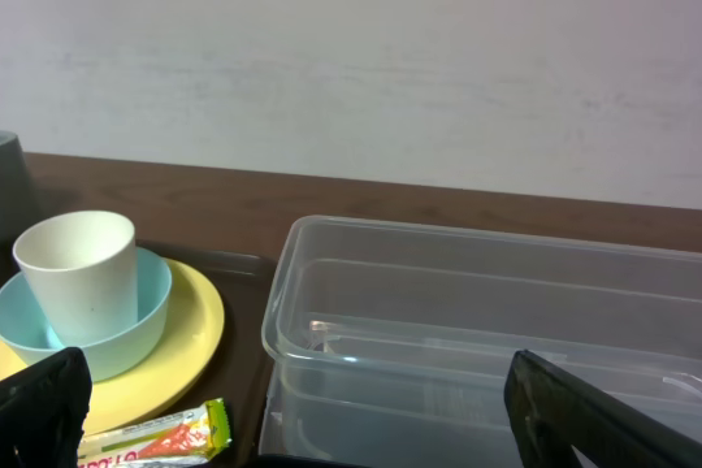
Would the small yellow-green plastic snack wrapper at x=180, y=440 get closer to the centre if the camera's view shifted left?
=> yes
Camera's-eye view: which sideways move, left or right, would risk hitting the small yellow-green plastic snack wrapper at x=180, y=440?
=> left
